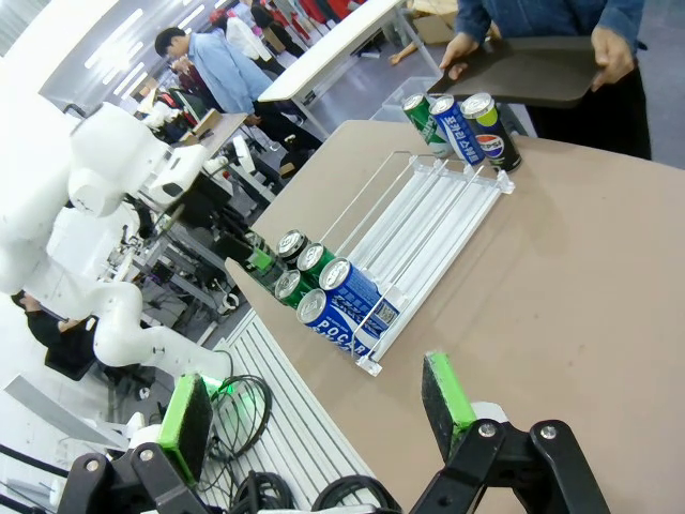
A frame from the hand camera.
From the viewpoint of this photo, the dark tray at (524, 70) is 65.4 cm away.
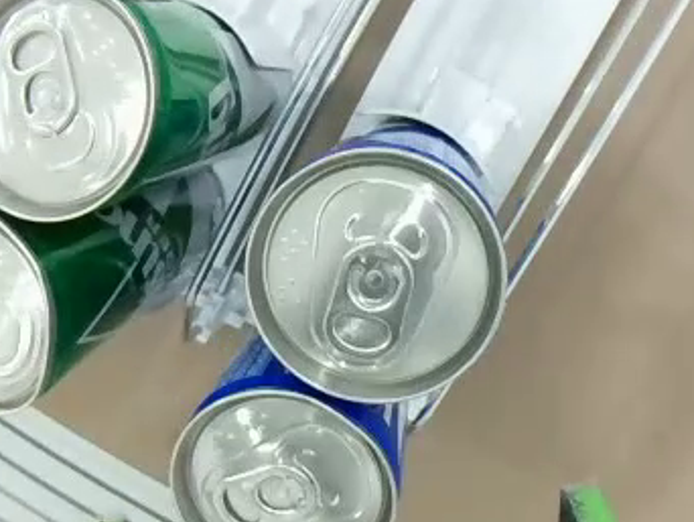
From the viewpoint of this photo, the blue cans at (372, 273) is 14.2 cm away.
